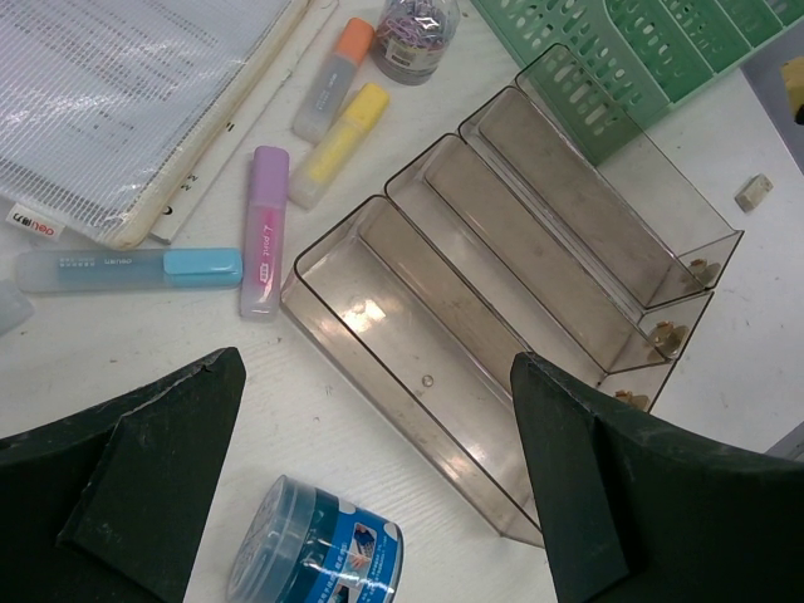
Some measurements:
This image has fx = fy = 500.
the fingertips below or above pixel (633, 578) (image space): above
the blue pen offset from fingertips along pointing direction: 11.6cm
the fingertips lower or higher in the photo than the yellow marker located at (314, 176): lower
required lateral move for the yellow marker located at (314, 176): left
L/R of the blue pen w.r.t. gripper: left
